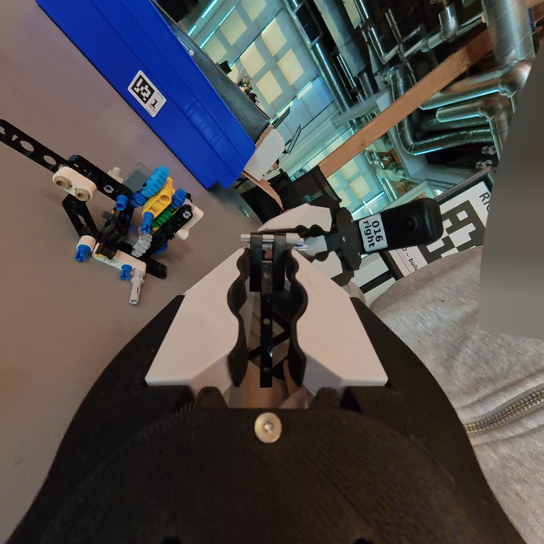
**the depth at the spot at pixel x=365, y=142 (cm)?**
249.7 cm.

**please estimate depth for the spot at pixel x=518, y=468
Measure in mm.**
124 mm.

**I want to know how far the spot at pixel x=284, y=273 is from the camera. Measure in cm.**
15.2 cm.

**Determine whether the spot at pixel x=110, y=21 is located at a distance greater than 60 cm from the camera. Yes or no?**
No.

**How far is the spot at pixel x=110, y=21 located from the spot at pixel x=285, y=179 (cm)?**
213.0 cm.

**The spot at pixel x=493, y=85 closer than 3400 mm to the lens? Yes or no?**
Yes.

